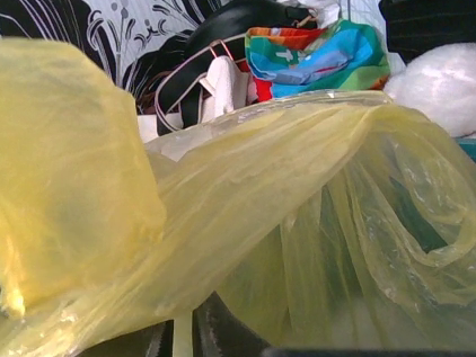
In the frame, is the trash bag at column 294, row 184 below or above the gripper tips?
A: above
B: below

A

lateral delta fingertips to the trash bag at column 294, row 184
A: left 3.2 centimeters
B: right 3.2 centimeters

B

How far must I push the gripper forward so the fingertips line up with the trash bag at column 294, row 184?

0.9 centimeters

